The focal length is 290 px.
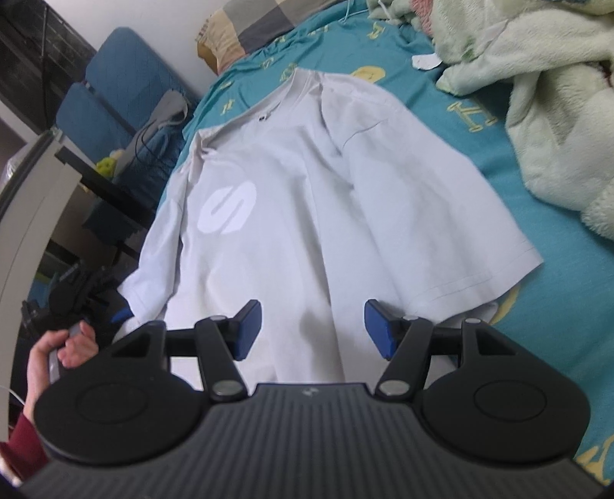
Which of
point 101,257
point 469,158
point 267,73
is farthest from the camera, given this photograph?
point 101,257

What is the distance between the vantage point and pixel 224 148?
0.439 metres

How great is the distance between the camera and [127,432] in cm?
3.6

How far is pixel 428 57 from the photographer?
332mm

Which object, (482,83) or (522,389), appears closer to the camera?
(522,389)

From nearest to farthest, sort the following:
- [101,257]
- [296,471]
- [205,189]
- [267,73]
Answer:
[296,471] → [205,189] → [267,73] → [101,257]

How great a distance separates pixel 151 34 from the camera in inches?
35.19

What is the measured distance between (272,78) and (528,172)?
0.537 metres

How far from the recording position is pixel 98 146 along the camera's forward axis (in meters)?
1.163

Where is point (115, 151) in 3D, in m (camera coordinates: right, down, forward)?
(-0.970, -0.429, 1.112)

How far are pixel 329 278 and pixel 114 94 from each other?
1502 millimetres

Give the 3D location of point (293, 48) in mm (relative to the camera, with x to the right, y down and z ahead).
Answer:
(-47, -481, 603)

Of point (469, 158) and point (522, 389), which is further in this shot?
point (469, 158)

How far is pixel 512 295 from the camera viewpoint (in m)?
0.153

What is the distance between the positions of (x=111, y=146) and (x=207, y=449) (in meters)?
1.637

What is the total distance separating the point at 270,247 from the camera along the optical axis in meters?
0.246

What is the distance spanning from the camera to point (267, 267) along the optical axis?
0.777 ft

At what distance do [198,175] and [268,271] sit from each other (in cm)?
26.4

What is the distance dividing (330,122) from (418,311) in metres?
0.235

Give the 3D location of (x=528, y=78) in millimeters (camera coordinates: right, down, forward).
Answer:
(166, -123, 146)

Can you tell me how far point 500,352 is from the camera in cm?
6.9

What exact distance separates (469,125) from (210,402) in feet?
1.030

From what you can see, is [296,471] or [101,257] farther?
[101,257]
